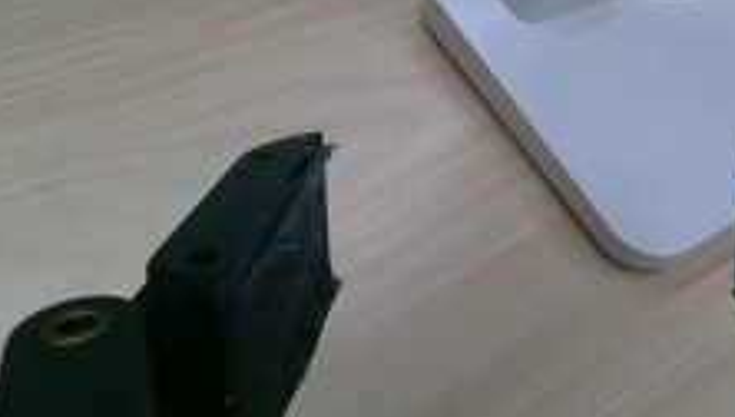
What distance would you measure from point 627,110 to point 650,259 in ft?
0.159

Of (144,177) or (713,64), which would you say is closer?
(144,177)

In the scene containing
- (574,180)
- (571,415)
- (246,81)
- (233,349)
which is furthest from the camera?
(246,81)

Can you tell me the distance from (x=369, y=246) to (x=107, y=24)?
0.108m

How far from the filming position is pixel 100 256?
187 mm

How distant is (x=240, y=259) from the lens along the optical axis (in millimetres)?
71

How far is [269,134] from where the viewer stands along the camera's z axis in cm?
21.0

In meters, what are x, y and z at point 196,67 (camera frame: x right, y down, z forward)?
(-0.050, -0.042, 0.221)

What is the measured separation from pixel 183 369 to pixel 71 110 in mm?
160

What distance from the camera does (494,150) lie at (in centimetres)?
21.3

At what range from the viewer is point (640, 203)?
0.191 meters

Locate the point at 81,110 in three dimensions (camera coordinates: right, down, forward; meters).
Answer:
(-0.078, -0.027, 0.210)

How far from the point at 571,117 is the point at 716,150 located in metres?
0.046

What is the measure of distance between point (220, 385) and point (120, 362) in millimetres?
11

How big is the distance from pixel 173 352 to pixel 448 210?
13.8 cm

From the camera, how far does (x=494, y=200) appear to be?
8.02 inches

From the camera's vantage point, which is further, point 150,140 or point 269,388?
point 150,140

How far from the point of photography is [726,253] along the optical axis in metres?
0.199

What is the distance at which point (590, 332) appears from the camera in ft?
0.603

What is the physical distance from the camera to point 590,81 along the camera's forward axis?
0.696 feet

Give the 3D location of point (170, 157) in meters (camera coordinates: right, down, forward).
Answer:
(-0.052, -0.014, 0.204)

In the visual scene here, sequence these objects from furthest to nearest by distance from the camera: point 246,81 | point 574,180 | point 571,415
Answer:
1. point 246,81
2. point 574,180
3. point 571,415

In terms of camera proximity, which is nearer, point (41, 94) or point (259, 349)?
point (259, 349)
